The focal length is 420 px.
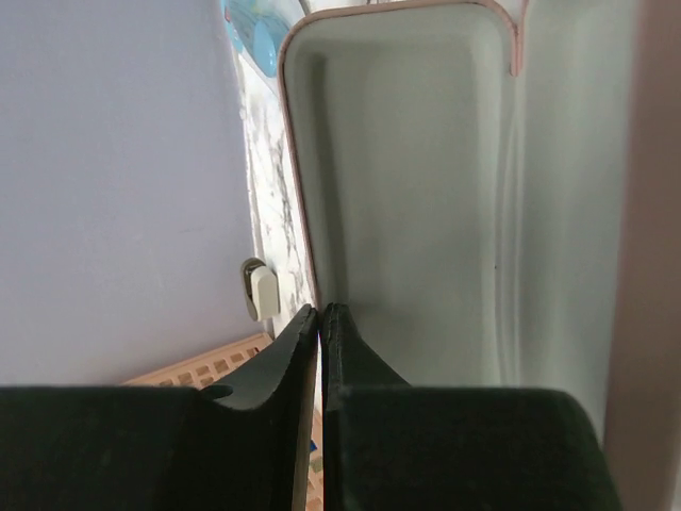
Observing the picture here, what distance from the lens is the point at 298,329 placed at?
11.4 centimetres

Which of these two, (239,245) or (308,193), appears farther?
(239,245)

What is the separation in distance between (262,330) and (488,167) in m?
0.45

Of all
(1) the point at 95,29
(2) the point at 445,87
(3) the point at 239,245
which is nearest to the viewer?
(2) the point at 445,87

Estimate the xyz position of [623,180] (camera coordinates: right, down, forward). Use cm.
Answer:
(7.2, -2.1, 10.6)

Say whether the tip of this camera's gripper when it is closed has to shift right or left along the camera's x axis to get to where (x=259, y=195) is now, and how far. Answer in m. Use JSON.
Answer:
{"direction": "left", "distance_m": 0.075}

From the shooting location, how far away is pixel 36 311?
387mm

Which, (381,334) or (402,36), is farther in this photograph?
(381,334)

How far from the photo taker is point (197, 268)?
458mm

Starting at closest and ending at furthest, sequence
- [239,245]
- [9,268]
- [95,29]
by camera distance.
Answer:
[95,29] → [9,268] → [239,245]

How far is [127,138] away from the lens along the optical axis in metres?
0.37

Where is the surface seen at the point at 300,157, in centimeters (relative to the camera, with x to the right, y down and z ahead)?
(-1.3, -3.2, 12.7)

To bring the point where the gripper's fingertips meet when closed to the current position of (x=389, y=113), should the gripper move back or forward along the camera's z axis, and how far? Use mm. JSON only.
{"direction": "back", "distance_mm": 18}

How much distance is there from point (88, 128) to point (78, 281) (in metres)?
0.15

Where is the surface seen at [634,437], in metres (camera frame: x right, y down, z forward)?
(0.084, 0.051, 0.120)

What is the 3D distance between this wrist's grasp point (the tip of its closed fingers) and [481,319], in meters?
0.06

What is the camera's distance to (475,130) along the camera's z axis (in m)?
0.13

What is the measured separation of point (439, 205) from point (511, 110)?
3.6cm

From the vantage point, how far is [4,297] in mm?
367

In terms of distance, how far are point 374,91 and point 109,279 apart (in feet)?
1.25

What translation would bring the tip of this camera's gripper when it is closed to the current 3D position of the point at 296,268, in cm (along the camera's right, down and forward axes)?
(-3.5, -1.2, 21.9)

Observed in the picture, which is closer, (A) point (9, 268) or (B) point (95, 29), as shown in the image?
(B) point (95, 29)

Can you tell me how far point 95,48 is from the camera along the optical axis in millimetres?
326

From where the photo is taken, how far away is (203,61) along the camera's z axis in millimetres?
370

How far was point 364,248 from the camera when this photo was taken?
0.14 meters

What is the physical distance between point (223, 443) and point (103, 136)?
0.39m

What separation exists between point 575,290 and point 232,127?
363 millimetres
